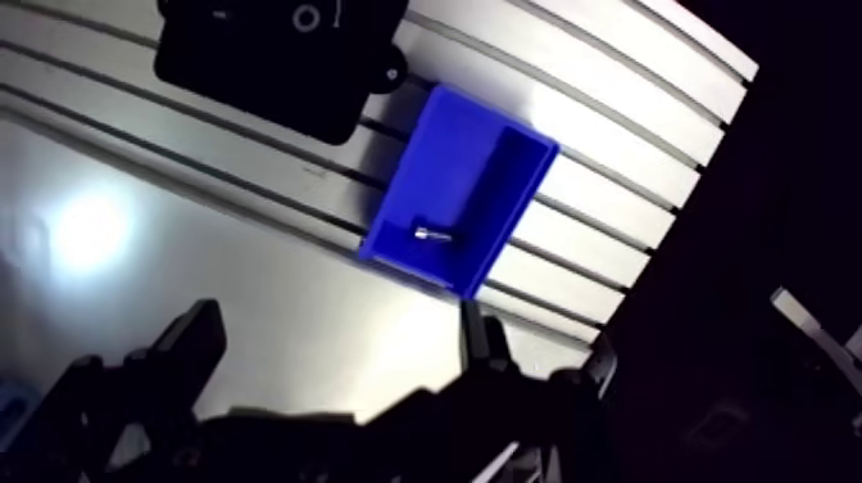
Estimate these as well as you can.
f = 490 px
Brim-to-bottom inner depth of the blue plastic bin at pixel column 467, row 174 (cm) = 7.0
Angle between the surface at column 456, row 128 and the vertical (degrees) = 89
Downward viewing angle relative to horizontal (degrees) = 65
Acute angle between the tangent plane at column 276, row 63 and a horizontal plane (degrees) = 0
